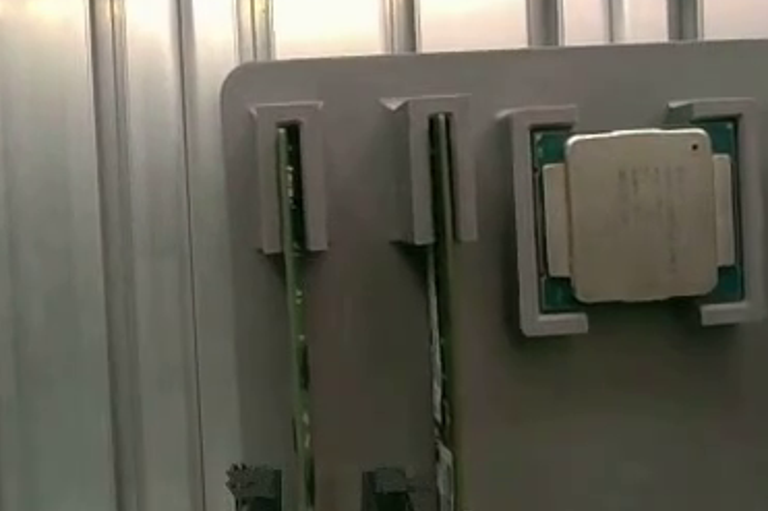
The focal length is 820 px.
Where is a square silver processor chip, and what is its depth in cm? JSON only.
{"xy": [642, 187], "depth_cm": 20.5}
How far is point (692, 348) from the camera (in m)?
0.22
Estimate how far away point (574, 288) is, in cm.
20.6
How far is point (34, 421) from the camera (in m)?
0.23
